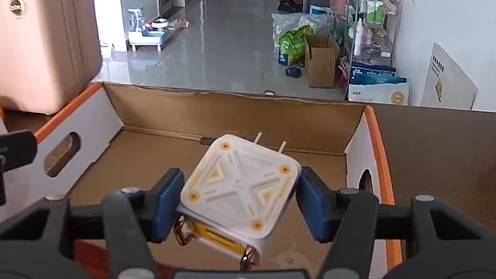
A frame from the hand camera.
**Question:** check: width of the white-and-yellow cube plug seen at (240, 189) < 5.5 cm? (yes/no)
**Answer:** Yes

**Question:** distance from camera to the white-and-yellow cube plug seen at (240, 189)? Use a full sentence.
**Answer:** The z-distance from the camera to the white-and-yellow cube plug seen at (240, 189) is 12.3 cm.

